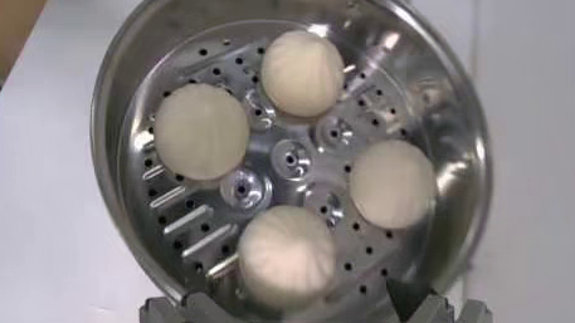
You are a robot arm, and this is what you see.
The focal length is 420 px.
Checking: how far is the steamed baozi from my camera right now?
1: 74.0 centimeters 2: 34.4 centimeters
2
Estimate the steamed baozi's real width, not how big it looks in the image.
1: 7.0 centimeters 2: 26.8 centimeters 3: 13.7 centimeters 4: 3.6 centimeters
1
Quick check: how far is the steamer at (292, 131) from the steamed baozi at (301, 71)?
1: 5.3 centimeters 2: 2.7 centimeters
1
